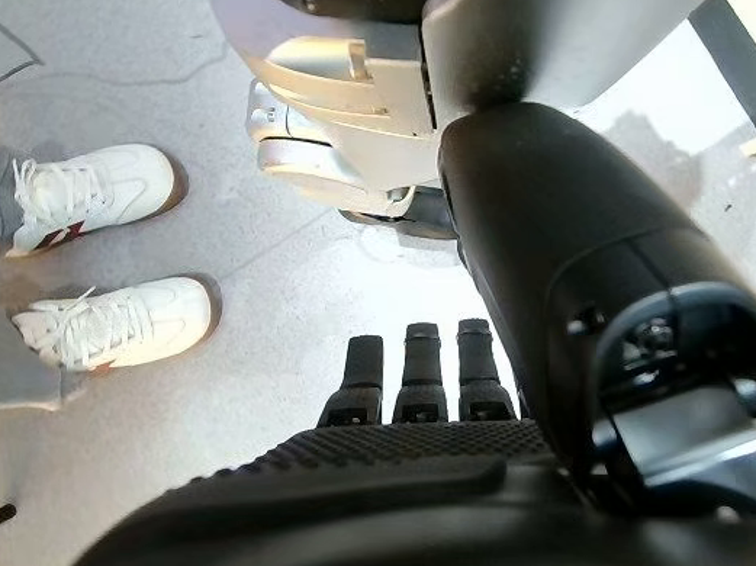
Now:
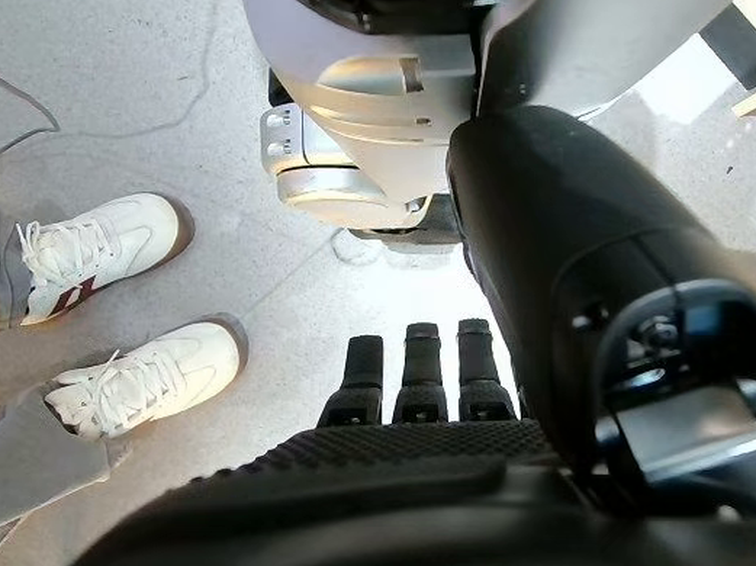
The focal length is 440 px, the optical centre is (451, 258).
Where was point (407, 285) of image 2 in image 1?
[388, 273]
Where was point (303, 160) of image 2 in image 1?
[286, 131]
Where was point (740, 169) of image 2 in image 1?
[739, 208]
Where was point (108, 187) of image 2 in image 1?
[108, 133]
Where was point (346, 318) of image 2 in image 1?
[323, 297]
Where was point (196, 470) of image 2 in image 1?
[152, 427]
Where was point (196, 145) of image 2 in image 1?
[201, 104]
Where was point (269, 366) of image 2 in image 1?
[239, 333]
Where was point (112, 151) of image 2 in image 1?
[118, 98]
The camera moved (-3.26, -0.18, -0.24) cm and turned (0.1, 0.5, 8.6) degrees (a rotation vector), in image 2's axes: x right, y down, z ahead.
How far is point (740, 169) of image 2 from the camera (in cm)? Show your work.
Same point in image 1: (739, 208)
Lens distortion: small
Without the rotation = (739, 208) rotated by (-0.1, -0.5, -8.6) degrees = (723, 167)
Disparity in x = 723 - 740 = -17 px
Pixels from centre = 723 - 451 = 272 px
Depth = (focal length * move right - pixels from centre * move ahead) / disparity = (440 * (-3.26) - 272 * (-0.24)) / (-17) = (-1434.4 - (-65.28)) / (-17) = -1369.12 / (-17) = 80.5 cm
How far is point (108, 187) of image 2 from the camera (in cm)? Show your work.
Same point in image 1: (108, 133)
Lens distortion: small
Without the rotation = (108, 133) rotated by (-0.1, -0.5, -8.6) degrees = (87, 186)
Disparity in x = 87 - 108 = -21 px
Pixels from centre = 87 - 451 = -364 px
Depth = (focal length * move right - pixels from centre * move ahead) / disparity = (440 * (-3.26) - (-364) * (-0.24)) / (-21) = (-1434.4 - 87.36) / (-21) = -1521.76 / (-21) = 72.5 cm
